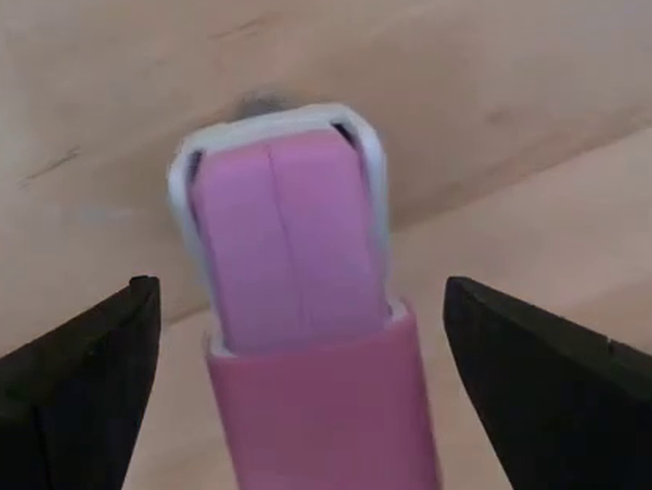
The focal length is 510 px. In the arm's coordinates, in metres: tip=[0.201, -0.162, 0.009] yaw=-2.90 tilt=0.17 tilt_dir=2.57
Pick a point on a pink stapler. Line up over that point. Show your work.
Pink stapler: at (277, 173)
Going straight down, the gripper lands at: (309, 304)
Gap right in the picture ≈ -0.011 m
Gap up in the picture ≈ 0.043 m
Picture right, in the arm's axes = (cos(yaw), sin(yaw)) = (cos(-2.90), sin(-2.90)) = (-0.971, -0.239)
Picture up, in the arm's axes = (-sin(yaw), cos(yaw)) = (0.239, -0.971)
Move = gap right × picture right + gap up × picture up = -0.011 × (-0.971, -0.239) + 0.043 × (0.239, -0.971) = (0.021, -0.039) m
New position = tip + move = (0.201, -0.162) + (0.021, -0.039) = (0.222, -0.201) m
Distance to move = √(0.021² + (-0.039)²) = 0.044 m
Lined up to begin with (within 0.02 m)? 0.044 ≥ 0.02, so no
